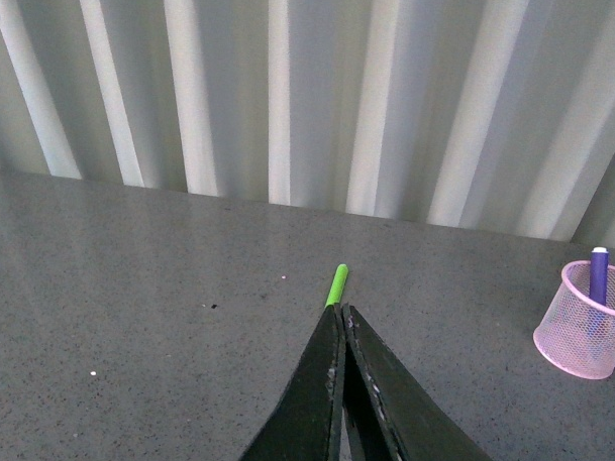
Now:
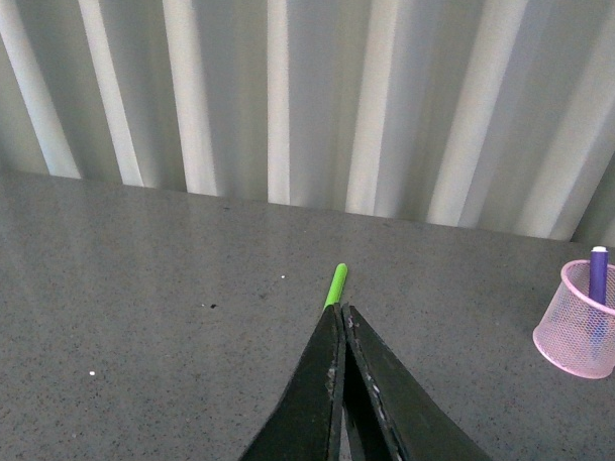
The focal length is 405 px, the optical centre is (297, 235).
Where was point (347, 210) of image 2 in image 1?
[348, 211]
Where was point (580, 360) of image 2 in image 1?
[580, 361]
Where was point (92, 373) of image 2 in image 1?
[93, 373]
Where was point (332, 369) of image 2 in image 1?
on the gripper
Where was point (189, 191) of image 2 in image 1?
[190, 191]
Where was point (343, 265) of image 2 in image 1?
[344, 266]
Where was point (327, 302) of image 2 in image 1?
[328, 302]
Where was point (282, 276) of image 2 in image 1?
[282, 277]
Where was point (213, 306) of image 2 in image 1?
[214, 306]
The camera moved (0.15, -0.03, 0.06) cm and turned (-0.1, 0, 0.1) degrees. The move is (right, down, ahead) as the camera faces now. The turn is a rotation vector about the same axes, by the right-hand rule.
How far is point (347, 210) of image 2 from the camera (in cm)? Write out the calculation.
Match in image 1: (348, 211)
Lens distortion: small
With the camera's turn undone = (348, 211) rotated by (0.1, 0, -0.1) degrees = (348, 210)
Parallax in x = 348 − 347 = 1 px, too small to triangulate
Depth by eye ≈ 72.4 cm
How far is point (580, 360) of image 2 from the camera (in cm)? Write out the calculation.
Match in image 1: (580, 361)
Lens distortion: small
With the camera's turn undone = (580, 361) rotated by (0.1, 0, -0.1) degrees = (580, 360)
Parallax in x = 580 − 580 = 0 px, too small to triangulate
Depth by eye ≈ 42.0 cm
